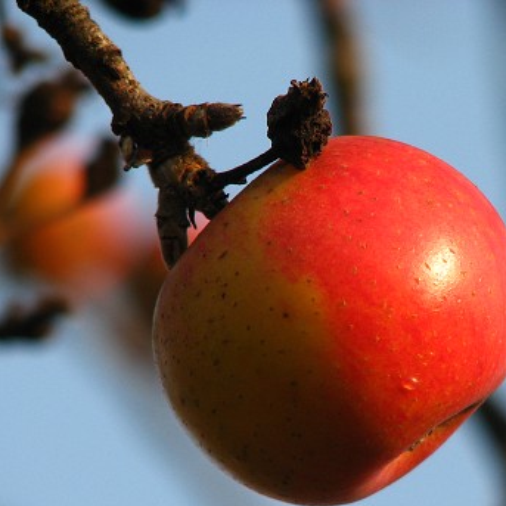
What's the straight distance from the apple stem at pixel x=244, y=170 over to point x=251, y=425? About 1.7 inches.
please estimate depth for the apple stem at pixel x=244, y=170 About 11.4 inches.
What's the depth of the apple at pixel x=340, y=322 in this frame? About 11.1 inches.
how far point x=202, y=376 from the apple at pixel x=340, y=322 About 1.0 inches.
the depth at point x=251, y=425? About 11.2 inches.
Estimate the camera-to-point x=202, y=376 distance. About 11.3 inches.
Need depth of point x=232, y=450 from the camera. About 11.5 inches.
